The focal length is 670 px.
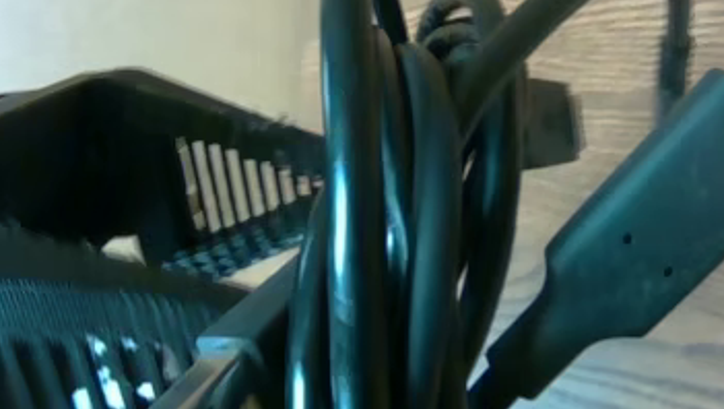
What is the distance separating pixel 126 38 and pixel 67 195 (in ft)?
2.32

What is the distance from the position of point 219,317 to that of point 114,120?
105mm

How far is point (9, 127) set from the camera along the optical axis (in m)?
0.15

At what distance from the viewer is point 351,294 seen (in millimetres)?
66

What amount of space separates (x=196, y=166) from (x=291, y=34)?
73.7 centimetres

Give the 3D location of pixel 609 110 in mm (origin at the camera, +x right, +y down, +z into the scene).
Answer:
(122, -46, 321)

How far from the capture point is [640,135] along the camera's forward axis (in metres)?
0.30

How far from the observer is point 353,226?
0.07 m

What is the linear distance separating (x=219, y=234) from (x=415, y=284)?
131mm

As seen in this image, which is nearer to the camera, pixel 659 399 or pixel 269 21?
pixel 659 399

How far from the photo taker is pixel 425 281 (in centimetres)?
6.7

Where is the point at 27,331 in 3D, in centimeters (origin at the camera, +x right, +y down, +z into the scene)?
(-4.6, 1.8, 9.6)

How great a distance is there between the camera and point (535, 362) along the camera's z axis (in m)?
0.08

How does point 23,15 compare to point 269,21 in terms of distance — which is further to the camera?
point 269,21

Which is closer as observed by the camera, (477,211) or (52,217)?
(477,211)

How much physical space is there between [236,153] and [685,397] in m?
0.21

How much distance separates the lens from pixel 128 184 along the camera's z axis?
0.620 feet

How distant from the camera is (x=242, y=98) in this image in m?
0.88

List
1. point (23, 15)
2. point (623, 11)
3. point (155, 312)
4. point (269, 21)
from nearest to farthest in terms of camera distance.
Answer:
point (155, 312) → point (623, 11) → point (23, 15) → point (269, 21)

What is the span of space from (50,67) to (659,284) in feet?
2.74

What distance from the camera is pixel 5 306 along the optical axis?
9.4 cm

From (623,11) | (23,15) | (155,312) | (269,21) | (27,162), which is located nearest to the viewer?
(155,312)

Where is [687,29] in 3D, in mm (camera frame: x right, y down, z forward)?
(138, -74, 272)
